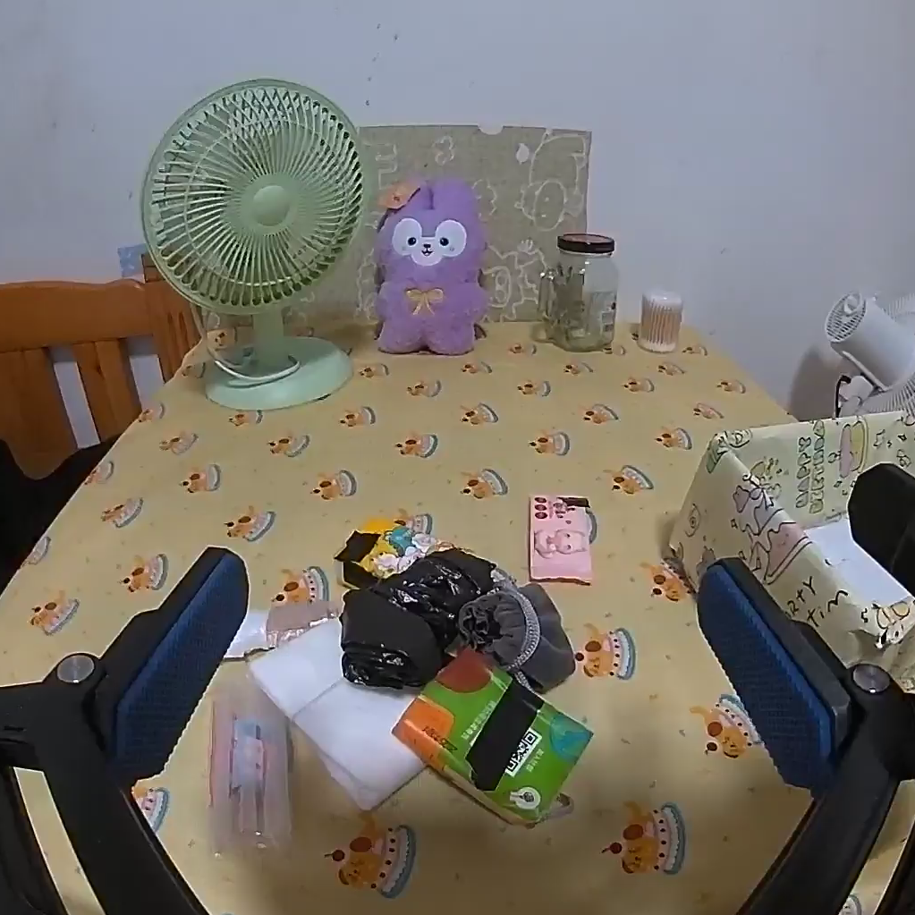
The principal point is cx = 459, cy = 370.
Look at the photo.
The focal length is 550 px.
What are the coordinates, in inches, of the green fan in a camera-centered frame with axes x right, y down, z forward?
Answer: -7.2, -6.6, 16.4
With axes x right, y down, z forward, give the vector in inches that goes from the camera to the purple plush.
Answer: -1.9, -7.2, 25.6
